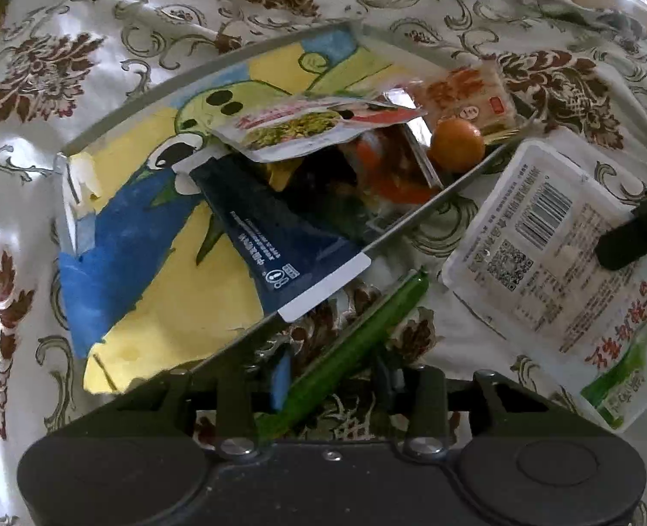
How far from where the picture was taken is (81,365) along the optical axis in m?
0.153

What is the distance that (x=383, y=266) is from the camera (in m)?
0.182

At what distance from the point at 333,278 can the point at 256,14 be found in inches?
16.36

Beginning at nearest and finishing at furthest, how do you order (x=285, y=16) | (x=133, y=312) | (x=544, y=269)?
(x=544, y=269) → (x=133, y=312) → (x=285, y=16)

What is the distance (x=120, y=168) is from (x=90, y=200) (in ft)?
0.132

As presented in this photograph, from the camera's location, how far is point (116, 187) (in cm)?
22.4

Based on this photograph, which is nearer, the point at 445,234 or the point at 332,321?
the point at 332,321

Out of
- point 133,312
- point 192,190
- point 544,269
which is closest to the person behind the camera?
point 544,269

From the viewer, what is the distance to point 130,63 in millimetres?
266

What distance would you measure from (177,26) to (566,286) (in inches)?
17.01

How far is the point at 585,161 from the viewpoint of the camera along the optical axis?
206 mm

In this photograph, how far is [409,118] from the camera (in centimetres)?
16.3

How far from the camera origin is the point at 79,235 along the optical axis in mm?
176

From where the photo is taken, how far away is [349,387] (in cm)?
14.6

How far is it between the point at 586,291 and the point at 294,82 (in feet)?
0.983

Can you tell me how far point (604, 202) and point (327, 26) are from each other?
350 millimetres

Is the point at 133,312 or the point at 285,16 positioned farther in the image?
the point at 285,16

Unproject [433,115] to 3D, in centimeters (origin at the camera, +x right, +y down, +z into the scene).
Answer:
(8.3, -11.4, 21.9)

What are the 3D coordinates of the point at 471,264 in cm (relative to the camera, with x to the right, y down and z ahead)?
(8.0, 0.0, 16.1)

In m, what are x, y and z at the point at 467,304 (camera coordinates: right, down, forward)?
(0.079, 0.023, 0.164)

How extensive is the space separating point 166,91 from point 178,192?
13.2 centimetres

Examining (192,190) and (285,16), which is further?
(285,16)

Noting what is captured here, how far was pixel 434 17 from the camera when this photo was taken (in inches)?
12.13
